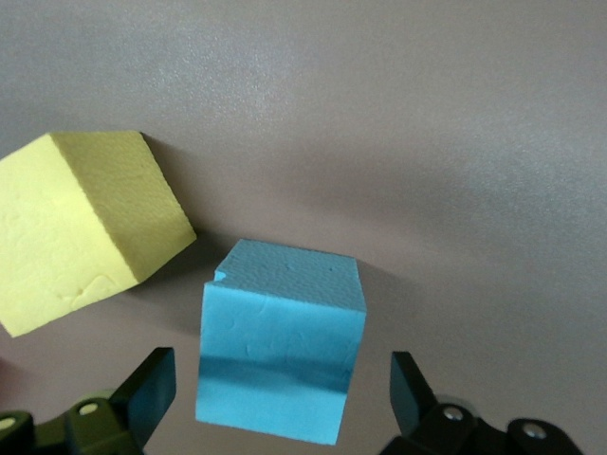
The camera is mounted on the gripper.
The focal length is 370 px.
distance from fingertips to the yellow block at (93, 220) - 4 in.
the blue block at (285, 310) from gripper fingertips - 2 in.
